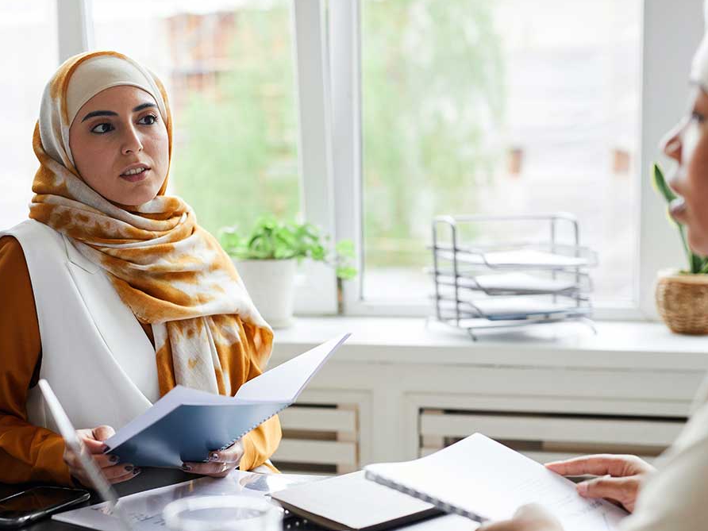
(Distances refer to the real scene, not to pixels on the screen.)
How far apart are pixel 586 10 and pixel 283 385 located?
1850 millimetres

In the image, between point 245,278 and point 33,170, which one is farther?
point 33,170

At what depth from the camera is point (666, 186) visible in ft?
8.18

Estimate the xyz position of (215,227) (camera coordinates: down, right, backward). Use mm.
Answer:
(-128, -466, -3021)

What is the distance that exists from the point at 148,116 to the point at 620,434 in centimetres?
143

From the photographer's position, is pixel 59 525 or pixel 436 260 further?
pixel 436 260

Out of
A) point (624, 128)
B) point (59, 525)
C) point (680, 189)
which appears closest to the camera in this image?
point (680, 189)

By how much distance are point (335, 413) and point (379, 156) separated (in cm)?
88

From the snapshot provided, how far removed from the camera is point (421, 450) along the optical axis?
97.5 inches

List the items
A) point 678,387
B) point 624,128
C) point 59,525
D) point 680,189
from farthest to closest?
point 624,128 > point 678,387 > point 59,525 > point 680,189

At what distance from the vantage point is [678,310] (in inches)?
97.8

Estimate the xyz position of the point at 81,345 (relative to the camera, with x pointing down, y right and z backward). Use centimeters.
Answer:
(15, -50, -164)

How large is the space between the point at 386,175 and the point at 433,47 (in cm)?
42

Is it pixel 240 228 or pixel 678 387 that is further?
pixel 240 228

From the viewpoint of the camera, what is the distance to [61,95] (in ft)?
5.82

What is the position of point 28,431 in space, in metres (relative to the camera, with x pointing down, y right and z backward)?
(0.29, -0.57, -1.55)

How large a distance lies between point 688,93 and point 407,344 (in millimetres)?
1086

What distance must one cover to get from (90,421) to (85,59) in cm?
72

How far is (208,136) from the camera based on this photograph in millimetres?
3007

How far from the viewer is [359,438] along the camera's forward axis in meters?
2.49

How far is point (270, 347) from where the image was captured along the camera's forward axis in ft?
6.51

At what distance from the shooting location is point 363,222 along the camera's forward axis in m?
2.95

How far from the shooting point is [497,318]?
2449 mm
